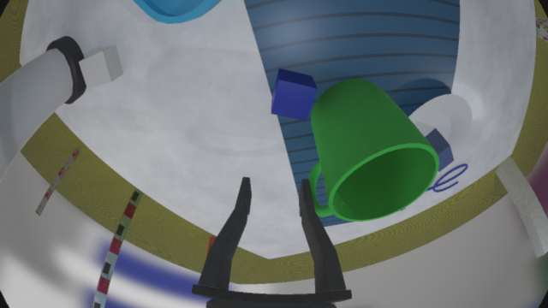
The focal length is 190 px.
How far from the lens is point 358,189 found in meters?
0.16

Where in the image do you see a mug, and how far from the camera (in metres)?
[360,138], 0.103 metres

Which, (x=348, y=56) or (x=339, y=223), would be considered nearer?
(x=348, y=56)

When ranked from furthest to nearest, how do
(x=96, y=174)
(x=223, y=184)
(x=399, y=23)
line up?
(x=96, y=174)
(x=223, y=184)
(x=399, y=23)

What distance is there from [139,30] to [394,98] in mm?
256

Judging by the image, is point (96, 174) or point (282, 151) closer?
point (282, 151)

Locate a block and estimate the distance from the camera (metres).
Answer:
(293, 94), 0.136 metres

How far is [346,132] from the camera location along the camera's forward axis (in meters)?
0.12

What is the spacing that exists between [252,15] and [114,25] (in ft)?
0.46

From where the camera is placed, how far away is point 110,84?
0.487ft

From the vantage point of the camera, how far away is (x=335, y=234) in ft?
1.24

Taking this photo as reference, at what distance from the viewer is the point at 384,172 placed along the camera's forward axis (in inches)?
6.40

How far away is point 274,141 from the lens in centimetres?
20.5

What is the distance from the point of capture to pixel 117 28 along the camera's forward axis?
0.359 feet

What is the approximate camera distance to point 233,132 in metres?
0.20

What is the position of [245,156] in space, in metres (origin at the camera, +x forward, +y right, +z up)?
(0.220, -0.033, -0.002)

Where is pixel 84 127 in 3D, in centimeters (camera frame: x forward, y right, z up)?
(18.5, -29.0, 4.1)

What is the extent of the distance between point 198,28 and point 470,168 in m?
0.49

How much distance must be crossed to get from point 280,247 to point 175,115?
1.274 ft
